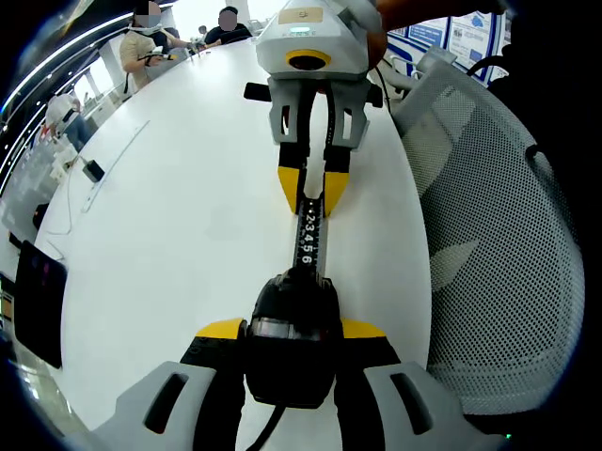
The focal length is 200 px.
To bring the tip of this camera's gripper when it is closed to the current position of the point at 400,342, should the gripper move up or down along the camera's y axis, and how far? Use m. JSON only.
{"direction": "down", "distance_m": 0.046}

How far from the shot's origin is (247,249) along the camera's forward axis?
192 millimetres

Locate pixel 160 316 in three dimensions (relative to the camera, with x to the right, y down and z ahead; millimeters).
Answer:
(-144, 93, 160)

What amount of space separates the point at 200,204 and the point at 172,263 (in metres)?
0.079

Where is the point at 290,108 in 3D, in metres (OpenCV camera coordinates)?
(-0.006, -0.105, 0.152)

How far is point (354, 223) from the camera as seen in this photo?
20.0 centimetres

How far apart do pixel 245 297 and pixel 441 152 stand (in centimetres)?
30.2

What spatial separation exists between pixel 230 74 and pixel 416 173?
0.602 metres

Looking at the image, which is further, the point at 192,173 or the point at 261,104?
the point at 261,104

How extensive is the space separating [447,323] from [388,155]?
228 mm

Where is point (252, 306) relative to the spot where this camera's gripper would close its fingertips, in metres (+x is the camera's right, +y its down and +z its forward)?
(-0.043, 0.012, 0.051)

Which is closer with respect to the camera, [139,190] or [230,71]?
[139,190]

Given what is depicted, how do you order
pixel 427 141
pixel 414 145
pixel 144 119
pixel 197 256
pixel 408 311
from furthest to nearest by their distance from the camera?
pixel 144 119, pixel 414 145, pixel 427 141, pixel 197 256, pixel 408 311

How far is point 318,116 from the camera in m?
0.295

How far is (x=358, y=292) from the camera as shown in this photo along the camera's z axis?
168mm

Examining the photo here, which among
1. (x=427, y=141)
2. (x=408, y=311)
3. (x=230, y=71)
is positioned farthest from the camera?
(x=230, y=71)

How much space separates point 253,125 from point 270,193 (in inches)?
6.05

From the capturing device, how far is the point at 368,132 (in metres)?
0.270

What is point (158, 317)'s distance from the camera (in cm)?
15.9

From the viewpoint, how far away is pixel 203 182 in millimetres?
239

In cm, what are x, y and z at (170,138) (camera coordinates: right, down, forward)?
(-25.0, -17.8, 30.9)

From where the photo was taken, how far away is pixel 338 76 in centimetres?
12.0

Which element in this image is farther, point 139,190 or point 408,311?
point 139,190

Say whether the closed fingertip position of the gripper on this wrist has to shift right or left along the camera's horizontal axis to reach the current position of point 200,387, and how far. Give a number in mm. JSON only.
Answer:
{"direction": "left", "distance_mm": 35}

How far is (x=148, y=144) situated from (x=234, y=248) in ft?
1.161

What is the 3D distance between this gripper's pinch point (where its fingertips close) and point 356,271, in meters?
0.084

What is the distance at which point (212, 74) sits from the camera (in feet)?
1.660
